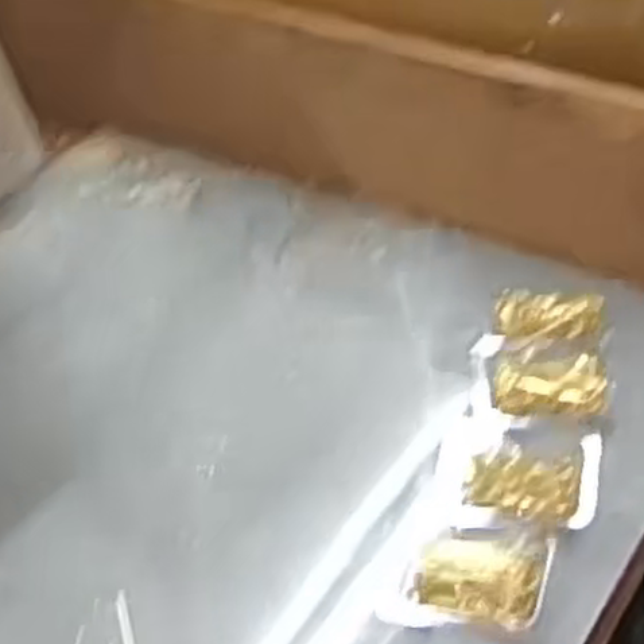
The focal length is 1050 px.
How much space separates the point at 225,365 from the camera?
2.447ft

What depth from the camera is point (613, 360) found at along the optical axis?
66.6cm

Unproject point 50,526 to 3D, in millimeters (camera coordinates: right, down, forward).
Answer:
(-164, 127, 668)

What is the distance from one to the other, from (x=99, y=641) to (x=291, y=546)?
118 mm

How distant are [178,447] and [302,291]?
0.162 metres

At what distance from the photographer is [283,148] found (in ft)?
2.971

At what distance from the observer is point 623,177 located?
67.4cm

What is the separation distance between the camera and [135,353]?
0.767 m

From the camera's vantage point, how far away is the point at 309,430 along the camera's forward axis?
68.7 centimetres

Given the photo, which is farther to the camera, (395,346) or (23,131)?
(23,131)

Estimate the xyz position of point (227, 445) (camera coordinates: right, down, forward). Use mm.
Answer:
(-60, 81, 690)

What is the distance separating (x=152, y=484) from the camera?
678mm

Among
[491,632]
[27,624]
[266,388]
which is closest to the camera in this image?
[491,632]

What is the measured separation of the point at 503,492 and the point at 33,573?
0.281 m

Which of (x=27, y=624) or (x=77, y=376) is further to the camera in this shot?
(x=77, y=376)

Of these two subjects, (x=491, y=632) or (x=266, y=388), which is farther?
(x=266, y=388)

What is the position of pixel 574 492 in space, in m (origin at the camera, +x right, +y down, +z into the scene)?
(0.146, 0.099, 0.586)

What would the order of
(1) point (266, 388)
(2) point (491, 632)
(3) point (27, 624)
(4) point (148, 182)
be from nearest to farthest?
(2) point (491, 632) < (3) point (27, 624) < (1) point (266, 388) < (4) point (148, 182)

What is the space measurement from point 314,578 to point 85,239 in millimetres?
396

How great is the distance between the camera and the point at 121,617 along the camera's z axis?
605mm

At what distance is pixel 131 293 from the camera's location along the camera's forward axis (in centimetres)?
81.7

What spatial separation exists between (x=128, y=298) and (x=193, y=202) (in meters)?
0.126

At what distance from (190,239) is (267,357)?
0.522 ft
